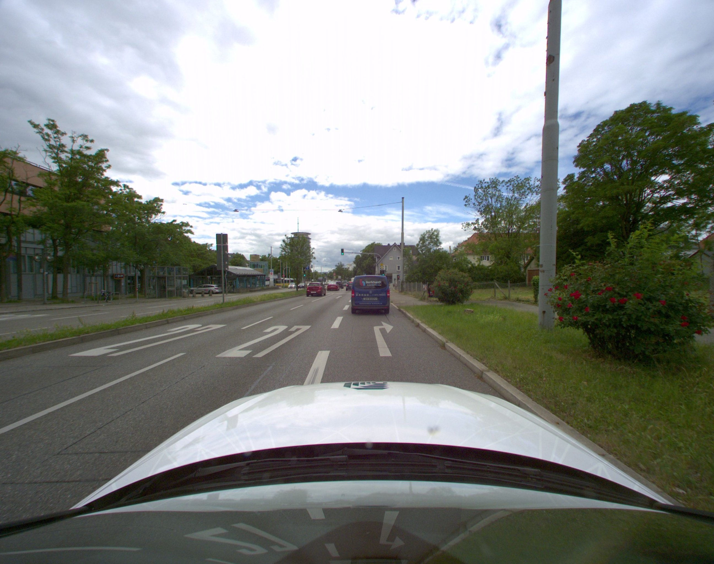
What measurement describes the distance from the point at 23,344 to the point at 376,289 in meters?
10.2

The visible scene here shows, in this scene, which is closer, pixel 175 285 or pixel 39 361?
pixel 39 361

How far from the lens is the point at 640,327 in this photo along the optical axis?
3.91m

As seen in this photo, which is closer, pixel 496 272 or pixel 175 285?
pixel 175 285

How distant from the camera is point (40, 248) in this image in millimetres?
28937

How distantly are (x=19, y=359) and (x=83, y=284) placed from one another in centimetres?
4043

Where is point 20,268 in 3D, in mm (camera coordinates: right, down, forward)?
(-32227, -1063, 25231)

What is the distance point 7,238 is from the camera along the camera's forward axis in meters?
23.6

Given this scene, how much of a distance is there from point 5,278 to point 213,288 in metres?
18.9

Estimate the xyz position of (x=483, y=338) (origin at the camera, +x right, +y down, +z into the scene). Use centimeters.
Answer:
(280, 132, 617)

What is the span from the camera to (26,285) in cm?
2769

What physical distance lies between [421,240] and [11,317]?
32.1 meters

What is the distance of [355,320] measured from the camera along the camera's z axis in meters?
10.7

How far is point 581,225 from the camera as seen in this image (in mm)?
23358

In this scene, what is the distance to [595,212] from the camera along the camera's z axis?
2310 cm

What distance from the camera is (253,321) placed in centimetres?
1040

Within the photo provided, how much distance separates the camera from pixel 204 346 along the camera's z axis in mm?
6334

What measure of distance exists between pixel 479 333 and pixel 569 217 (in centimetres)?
2621

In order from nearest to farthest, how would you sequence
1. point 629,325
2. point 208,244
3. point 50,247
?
point 629,325, point 50,247, point 208,244

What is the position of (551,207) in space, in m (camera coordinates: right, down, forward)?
(4.74, -1.81, 6.69)

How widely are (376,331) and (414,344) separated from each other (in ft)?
6.70

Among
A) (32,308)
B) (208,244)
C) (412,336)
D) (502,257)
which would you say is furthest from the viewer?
(208,244)

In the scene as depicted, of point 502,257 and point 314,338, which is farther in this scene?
point 502,257
